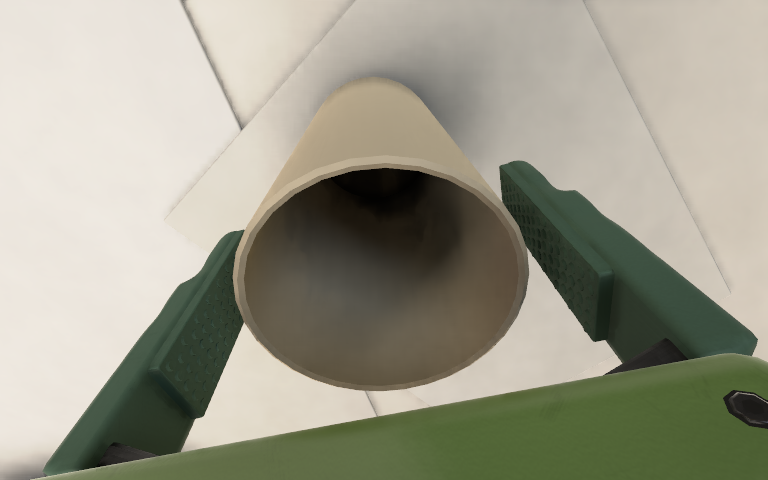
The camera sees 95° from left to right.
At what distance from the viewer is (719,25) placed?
0.186 meters

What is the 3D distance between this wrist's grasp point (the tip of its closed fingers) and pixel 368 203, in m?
0.070

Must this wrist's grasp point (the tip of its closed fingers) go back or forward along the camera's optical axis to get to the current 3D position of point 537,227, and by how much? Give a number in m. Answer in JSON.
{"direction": "back", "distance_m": 0.038}

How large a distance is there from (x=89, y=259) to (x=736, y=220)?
0.455 meters

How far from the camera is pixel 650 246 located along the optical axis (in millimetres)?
254

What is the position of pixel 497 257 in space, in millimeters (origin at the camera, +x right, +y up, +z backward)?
(32, -5, -101)

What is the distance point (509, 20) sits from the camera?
179 mm

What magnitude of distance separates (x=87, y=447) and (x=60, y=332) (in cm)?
29.1

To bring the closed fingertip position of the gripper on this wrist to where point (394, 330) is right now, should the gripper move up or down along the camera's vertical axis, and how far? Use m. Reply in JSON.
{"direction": "down", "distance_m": 0.039}

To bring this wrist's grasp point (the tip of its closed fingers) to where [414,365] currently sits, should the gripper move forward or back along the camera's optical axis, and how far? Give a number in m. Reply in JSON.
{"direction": "back", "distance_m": 0.037}

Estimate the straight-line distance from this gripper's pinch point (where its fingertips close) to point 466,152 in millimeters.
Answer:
97

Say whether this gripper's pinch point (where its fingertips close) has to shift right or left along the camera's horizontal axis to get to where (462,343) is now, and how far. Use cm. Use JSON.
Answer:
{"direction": "right", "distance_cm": 2.8}

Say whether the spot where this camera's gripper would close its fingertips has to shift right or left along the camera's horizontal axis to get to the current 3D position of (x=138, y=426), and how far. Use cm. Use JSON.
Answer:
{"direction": "left", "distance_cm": 5.3}

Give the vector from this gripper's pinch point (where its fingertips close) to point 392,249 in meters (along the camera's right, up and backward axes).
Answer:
(0.008, -0.012, -0.022)

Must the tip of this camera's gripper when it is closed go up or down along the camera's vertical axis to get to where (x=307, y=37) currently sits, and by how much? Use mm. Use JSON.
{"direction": "up", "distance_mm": 98}

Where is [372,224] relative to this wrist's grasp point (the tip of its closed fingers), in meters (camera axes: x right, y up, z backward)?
(-0.002, 0.001, -0.045)

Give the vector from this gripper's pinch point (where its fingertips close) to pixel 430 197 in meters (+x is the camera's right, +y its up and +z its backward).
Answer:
(0.028, 0.014, -0.037)

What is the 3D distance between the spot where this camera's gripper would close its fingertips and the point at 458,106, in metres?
0.098

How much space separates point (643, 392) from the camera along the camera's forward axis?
41 mm

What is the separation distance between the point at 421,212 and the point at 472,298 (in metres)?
0.078
